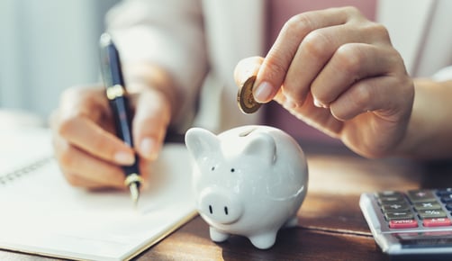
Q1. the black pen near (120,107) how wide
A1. Roughly 0.5 inches.

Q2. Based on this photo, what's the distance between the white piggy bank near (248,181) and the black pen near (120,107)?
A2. Roughly 8.9 inches.

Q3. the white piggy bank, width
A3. Roughly 3.1 inches.

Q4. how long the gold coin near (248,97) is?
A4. Roughly 0.9 inches.

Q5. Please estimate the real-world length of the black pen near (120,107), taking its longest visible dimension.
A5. Roughly 5.8 inches.

